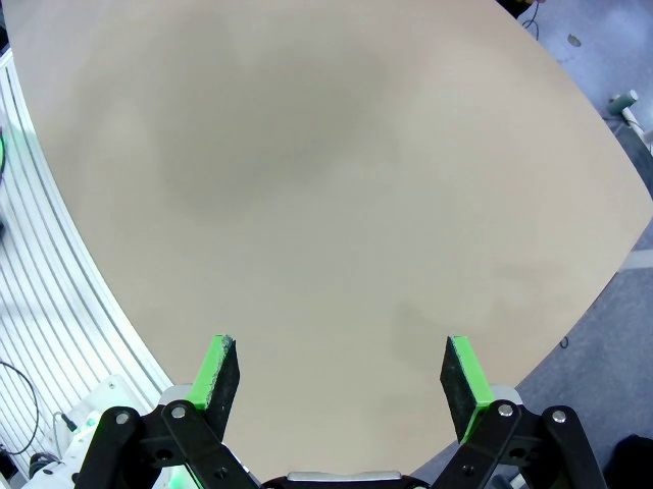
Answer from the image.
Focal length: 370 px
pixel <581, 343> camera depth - 47.0 in
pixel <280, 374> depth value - 13.5 in
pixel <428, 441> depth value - 13.3 in
